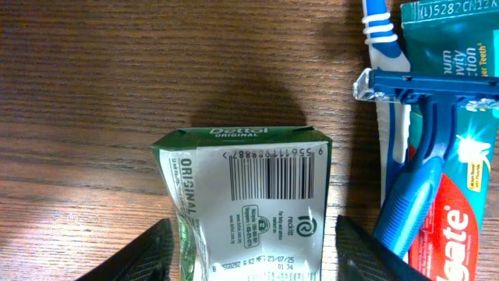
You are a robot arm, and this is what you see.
Question: With sorted(objs, key=lambda o: o.x), would the toothpaste tube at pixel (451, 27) appear before or after a detection at the image's centre column?
Answer: after

Question: Would a gripper entering from the left border of the photo reach the toothpaste tube sooner than one entering from the right border?
Answer: no

